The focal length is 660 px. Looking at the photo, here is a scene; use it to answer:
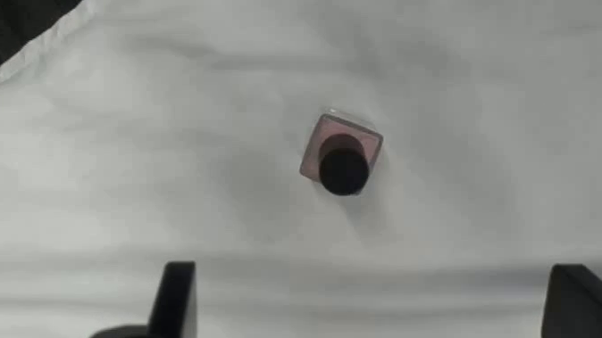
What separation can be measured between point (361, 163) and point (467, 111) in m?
0.08

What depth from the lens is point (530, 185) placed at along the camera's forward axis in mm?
305

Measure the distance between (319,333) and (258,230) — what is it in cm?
5.9

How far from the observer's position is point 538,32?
0.963ft

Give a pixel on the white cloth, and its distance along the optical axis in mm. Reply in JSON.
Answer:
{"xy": [58, 173], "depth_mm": 309}

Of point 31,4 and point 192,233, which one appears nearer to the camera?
point 192,233

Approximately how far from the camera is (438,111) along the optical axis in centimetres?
30.0

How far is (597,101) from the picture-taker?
0.30 m

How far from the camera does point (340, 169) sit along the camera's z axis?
0.24m

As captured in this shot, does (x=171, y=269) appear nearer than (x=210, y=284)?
Yes

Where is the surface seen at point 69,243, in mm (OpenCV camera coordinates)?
(-114, 37, 314)

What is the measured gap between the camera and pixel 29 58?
30.9 cm

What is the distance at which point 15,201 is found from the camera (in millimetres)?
312

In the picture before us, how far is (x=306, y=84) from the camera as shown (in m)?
0.30

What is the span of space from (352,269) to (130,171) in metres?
0.12

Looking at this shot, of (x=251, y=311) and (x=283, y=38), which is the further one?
(x=251, y=311)

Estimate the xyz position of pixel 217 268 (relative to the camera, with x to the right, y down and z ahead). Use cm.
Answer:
(-4.1, 4.9, 31.4)

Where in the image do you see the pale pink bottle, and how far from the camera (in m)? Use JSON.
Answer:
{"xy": [337, 142], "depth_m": 0.252}
